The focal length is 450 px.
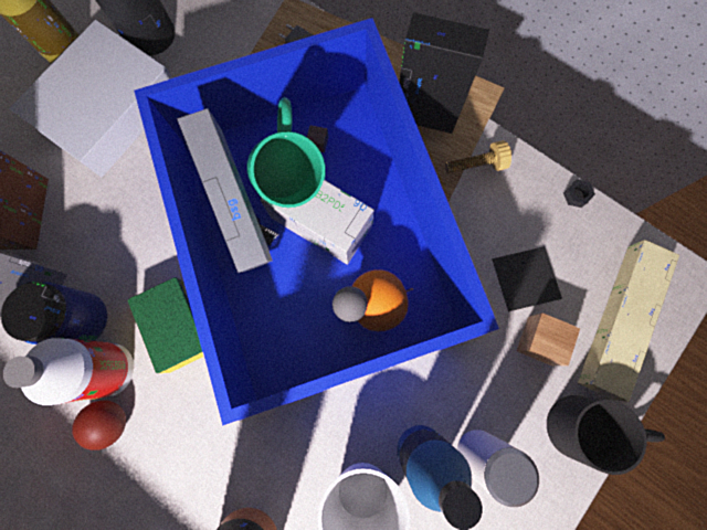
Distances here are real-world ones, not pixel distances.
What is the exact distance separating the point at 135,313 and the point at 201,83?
293 millimetres

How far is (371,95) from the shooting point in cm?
64.1

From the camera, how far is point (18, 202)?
0.59 meters

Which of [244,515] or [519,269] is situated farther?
[519,269]

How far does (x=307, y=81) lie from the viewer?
0.61 meters

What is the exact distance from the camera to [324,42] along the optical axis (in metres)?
0.55

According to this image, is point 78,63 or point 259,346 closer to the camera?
point 259,346

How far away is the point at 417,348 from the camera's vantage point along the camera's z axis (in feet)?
1.54

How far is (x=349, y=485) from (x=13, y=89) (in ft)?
2.43

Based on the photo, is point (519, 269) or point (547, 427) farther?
point (519, 269)

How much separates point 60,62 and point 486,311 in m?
0.66

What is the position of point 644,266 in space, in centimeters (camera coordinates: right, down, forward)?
(36.5, 0.2, 57.0)

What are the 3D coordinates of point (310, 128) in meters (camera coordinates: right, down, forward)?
(-0.059, -0.188, 0.626)

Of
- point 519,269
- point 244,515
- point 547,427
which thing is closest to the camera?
point 244,515

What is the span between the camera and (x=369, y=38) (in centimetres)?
55.0

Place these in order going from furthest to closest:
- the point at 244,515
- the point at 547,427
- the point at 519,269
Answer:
the point at 519,269 → the point at 547,427 → the point at 244,515

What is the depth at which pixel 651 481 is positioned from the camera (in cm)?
133.4

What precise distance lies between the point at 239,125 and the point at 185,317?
285 millimetres

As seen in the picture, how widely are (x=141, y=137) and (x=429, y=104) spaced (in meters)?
0.41

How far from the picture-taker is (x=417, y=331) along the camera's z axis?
589mm

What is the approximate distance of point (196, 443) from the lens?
0.57 meters

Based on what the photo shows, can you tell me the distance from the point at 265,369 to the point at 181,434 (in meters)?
0.13

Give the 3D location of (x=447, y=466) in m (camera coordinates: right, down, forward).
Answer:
(0.083, 0.176, 0.397)
